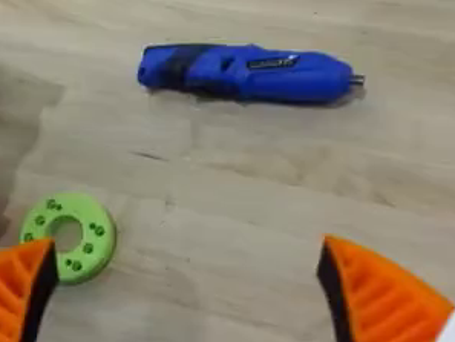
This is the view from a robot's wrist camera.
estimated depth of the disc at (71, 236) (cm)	54.7
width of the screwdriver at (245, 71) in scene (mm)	53
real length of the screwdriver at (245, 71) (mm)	215
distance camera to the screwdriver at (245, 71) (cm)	52.9
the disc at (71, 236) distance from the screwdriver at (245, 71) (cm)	23.0
